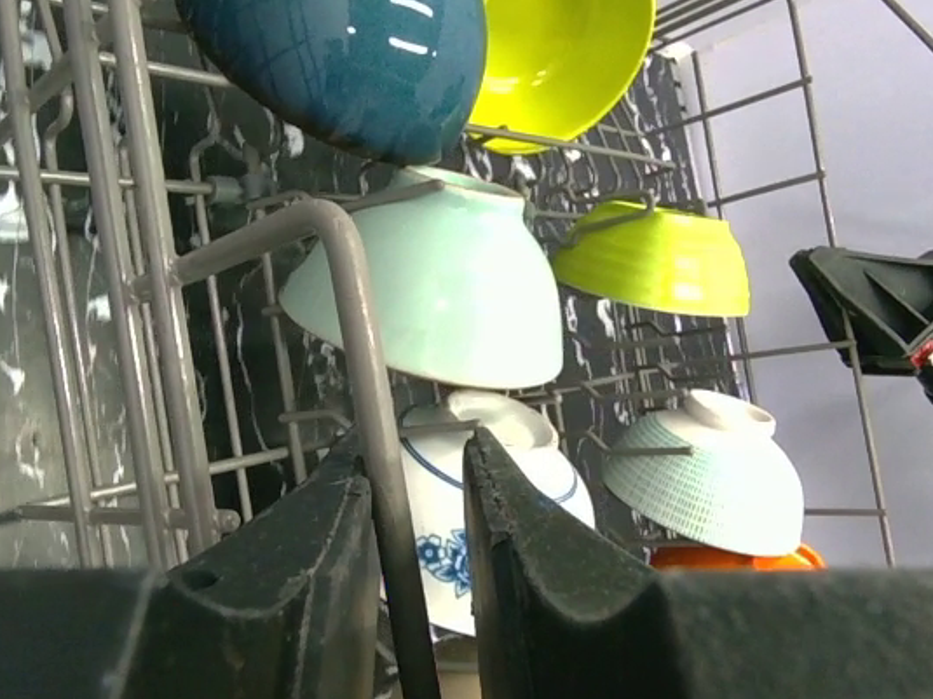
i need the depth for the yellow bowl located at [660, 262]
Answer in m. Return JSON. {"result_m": 0.391}
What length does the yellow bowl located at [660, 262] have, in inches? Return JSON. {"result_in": 3.7}
